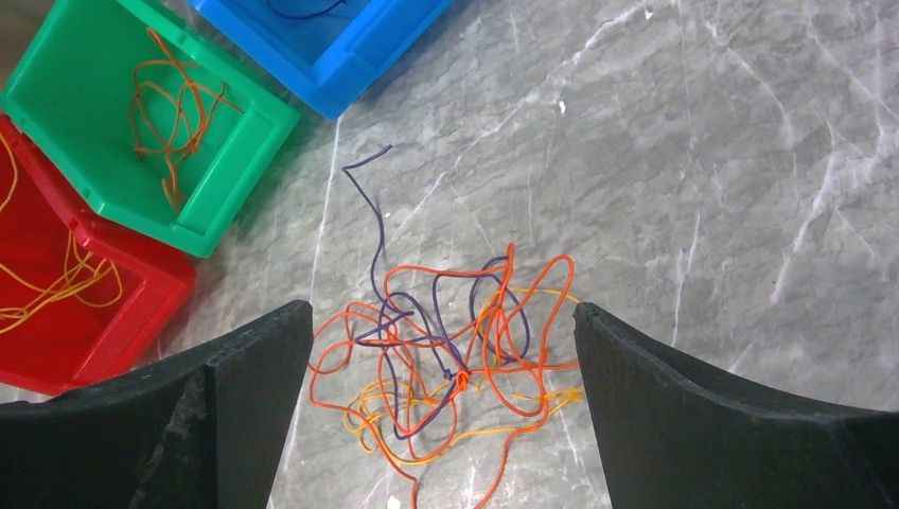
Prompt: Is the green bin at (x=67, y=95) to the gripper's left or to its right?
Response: Hmm, left.

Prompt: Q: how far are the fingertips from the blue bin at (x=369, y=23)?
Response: roughly 193mm

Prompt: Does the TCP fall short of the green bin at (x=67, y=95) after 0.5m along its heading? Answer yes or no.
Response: no

